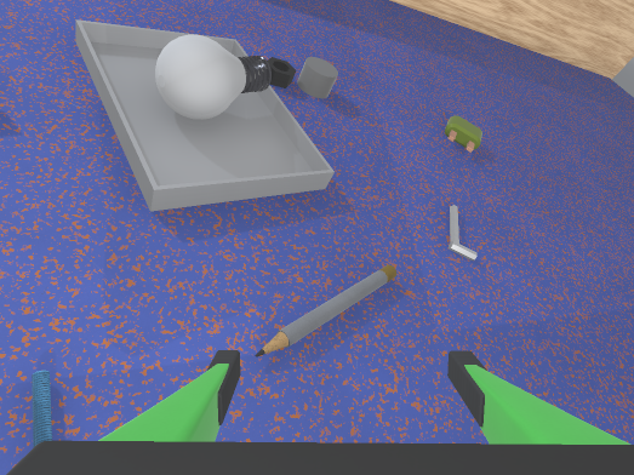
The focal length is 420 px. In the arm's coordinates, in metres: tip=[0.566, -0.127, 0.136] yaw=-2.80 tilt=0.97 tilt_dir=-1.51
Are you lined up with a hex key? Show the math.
Hex key: pixel (456, 236)
Spot straight below the gripper: (293, 413)
Offset right in the picture ≈ 0.126 m
Offset up in the picture ≈ 0.152 m
Picture right, in the arm's axes = (cos(yaw), sin(yaw)) = (cos(-2.80), sin(-2.80)) = (-0.942, -0.335)
Picture up, in the arm's axes = (-sin(yaw), cos(yaw)) = (0.335, -0.942)
Move = offset right × picture right + offset up × picture up = 0.126 × (-0.942, -0.335) + 0.152 × (0.335, -0.942) = (-0.068, -0.185) m
New position = tip + move = (0.566, -0.127) + (-0.068, -0.185) = (0.498, -0.312) m
Distance to move = √((-0.068)² + (-0.185)²) = 0.197 m
Lined up (within 0.02 m)? 0.197 ≥ 0.02, so no
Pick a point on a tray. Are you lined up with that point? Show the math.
Tray: pixel (194, 142)
Spot straight below the gripper: (293, 413)
Offset right in the picture ≈ -0.080 m
Offset up in the picture ≈ 0.169 m
Picture right, in the arm's axes = (cos(yaw), sin(yaw)) = (cos(-2.80), sin(-2.80)) = (-0.942, -0.335)
Picture up, in the arm's axes = (-sin(yaw), cos(yaw)) = (0.335, -0.942)
Move = offset right × picture right + offset up × picture up = -0.080 × (-0.942, -0.335) + 0.169 × (0.335, -0.942) = (0.132, -0.132) m
New position = tip + move = (0.566, -0.127) + (0.132, -0.132) = (0.698, -0.259) m
Distance to move = √(0.132² + (-0.132)²) = 0.187 m
Lined up (within 0.02 m)? 0.187 ≥ 0.02, so no
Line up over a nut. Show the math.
Nut: pixel (279, 75)
Spot straight below the gripper: (293, 413)
Offset right in the picture ≈ -0.030 m
Offset up in the picture ≈ 0.291 m
Picture right, in the arm's axes = (cos(yaw), sin(yaw)) = (cos(-2.80), sin(-2.80)) = (-0.942, -0.335)
Picture up, in the arm's axes = (-sin(yaw), cos(yaw)) = (0.335, -0.942)
Move = offset right × picture right + offset up × picture up = -0.030 × (-0.942, -0.335) + 0.291 × (0.335, -0.942) = (0.126, -0.264) m
New position = tip + move = (0.566, -0.127) + (0.126, -0.264) = (0.692, -0.391) m
Distance to move = √(0.126² + (-0.264)²) = 0.293 m
Lined up before moving (within 0.02 m)? 0.293 ≥ 0.02, so no
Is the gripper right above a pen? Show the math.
Pen: pixel (327, 310)
Spot straight below the gripper: (293, 413)
Offset right in the picture ≈ 0.014 m
Offset up in the picture ≈ 0.053 m
Picture right, in the arm's axes = (cos(yaw), sin(yaw)) = (cos(-2.80), sin(-2.80)) = (-0.942, -0.335)
Picture up, in the arm's axes = (-sin(yaw), cos(yaw)) = (0.335, -0.942)
Move = offset right × picture right + offset up × picture up = 0.014 × (-0.942, -0.335) + 0.053 × (0.335, -0.942) = (0.005, -0.055) m
New position = tip + move = (0.566, -0.127) + (0.005, -0.055) = (0.571, -0.182) m
Distance to move = √(0.005² + (-0.055)²) = 0.055 m
Lined up (within 0.02 m)? 0.055 ≥ 0.02, so no
